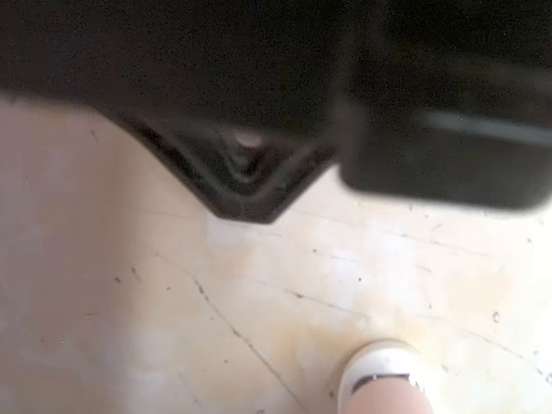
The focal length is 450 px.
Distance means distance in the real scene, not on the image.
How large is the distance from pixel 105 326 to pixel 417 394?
0.093m

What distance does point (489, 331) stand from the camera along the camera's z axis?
12.1 centimetres

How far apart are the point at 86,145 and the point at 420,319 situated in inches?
4.22

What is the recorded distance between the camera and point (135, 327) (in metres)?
0.147

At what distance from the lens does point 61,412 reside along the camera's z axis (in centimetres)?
15.3

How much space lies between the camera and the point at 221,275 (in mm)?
140

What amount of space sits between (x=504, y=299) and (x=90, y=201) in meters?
0.123

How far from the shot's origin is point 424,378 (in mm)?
126

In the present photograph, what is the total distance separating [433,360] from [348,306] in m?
0.029

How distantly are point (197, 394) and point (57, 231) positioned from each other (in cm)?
6.0

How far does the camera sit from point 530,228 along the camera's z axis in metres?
0.118

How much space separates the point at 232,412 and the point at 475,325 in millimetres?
74

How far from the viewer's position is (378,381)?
103 mm

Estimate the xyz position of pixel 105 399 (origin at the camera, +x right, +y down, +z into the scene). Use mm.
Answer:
(-46, 52, 149)

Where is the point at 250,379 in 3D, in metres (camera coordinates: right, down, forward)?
(-0.006, 0.047, 0.139)

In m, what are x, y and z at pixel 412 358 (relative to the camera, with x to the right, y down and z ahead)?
(0.039, 0.041, 0.125)

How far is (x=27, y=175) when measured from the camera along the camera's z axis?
15.3 cm

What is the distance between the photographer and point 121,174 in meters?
0.147
